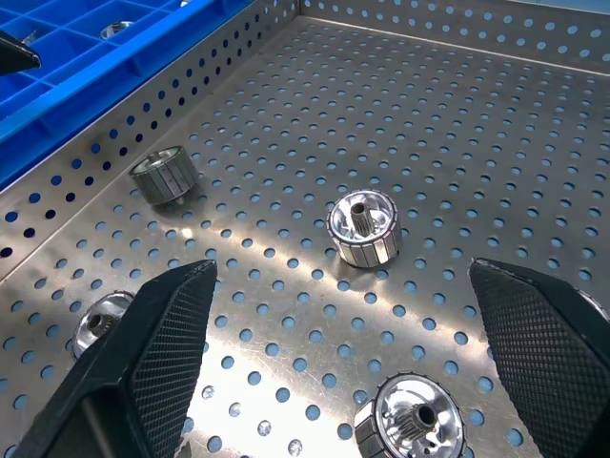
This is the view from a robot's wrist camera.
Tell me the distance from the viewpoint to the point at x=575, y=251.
About 22 centimetres from the camera.
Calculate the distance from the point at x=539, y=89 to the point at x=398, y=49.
Looks like 13 centimetres.
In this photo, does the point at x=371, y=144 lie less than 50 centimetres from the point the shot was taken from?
Yes.
